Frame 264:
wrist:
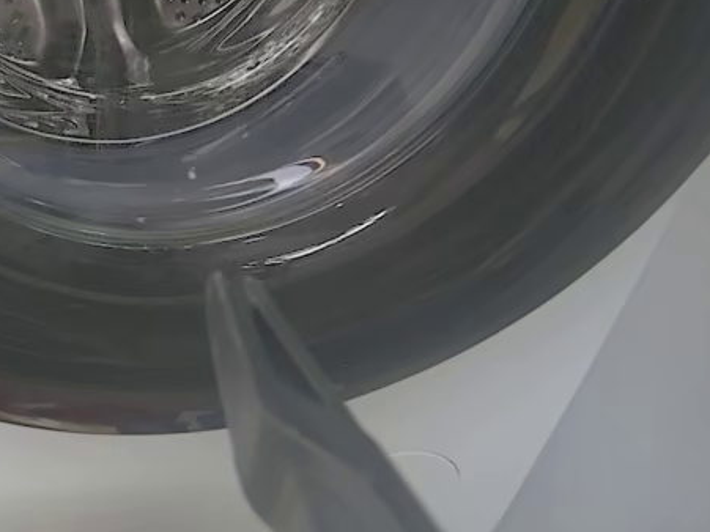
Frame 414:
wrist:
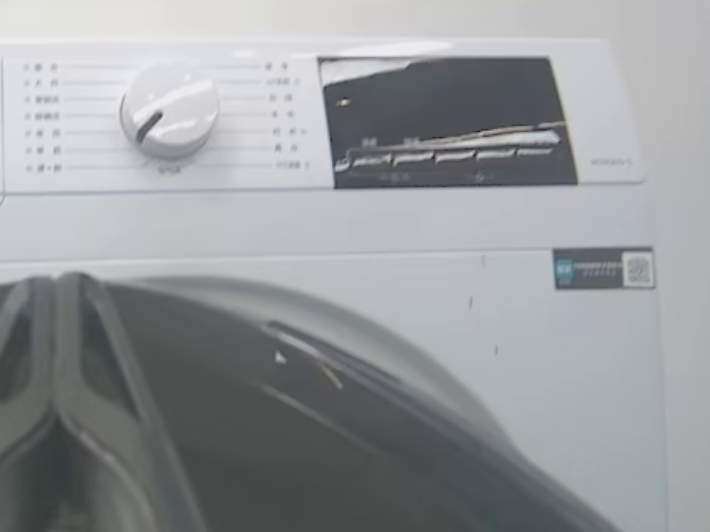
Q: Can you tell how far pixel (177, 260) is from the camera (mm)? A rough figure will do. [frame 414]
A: 443
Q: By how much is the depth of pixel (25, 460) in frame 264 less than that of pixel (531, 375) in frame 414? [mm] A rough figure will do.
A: 95
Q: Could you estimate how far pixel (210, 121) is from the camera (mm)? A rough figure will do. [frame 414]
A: 454
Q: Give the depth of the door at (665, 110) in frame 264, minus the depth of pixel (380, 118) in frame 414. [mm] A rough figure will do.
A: -116
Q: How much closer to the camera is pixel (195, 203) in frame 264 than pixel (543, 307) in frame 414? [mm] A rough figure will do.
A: 144
